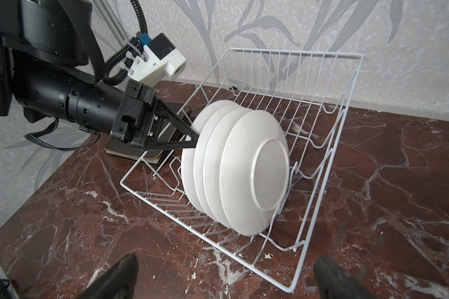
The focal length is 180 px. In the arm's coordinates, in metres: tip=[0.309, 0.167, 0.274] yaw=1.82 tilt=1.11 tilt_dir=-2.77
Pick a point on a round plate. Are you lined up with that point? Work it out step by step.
Round plate: at (255, 160)
Going straight down, the gripper lands at: (258, 286)
Offset right in the picture: about 0.023 m
Offset up in the picture: about 0.135 m
Picture right, in the arm's axes = (cos(yaw), sin(yaw)) = (cos(1.82), sin(1.82)) = (-0.247, 0.969)
Picture up, in the arm's axes = (-sin(yaw), cos(yaw)) = (-0.969, -0.247)
Move = offset right * picture right + offset up * picture up = 0.023 * (-0.247, 0.969) + 0.135 * (-0.969, -0.247) = (-0.136, -0.011) m
New position = tip + move = (0.309, 0.167) + (-0.136, -0.011) = (0.173, 0.156) m
Length of the move = sqrt((-0.136)^2 + (-0.011)^2) = 0.136 m
Lined up (within 0.02 m)? 0.136 >= 0.02, so no
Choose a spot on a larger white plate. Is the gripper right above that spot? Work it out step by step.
Larger white plate: at (212, 121)
Going straight down, the gripper lands at: (258, 286)
Offset right in the picture: about -0.033 m
Offset up in the picture: about 0.190 m
Picture right, in the arm's axes = (cos(yaw), sin(yaw)) = (cos(1.82), sin(1.82)) = (-0.247, 0.969)
Picture up, in the arm's axes = (-sin(yaw), cos(yaw)) = (-0.969, -0.247)
Move = offset right * picture right + offset up * picture up = -0.033 * (-0.247, 0.969) + 0.190 * (-0.969, -0.247) = (-0.176, -0.079) m
New position = tip + move = (0.309, 0.167) + (-0.176, -0.079) = (0.133, 0.088) m
Length of the move = sqrt((-0.176)^2 + (-0.079)^2) = 0.193 m
Lined up (within 0.02 m)? 0.193 >= 0.02, so no
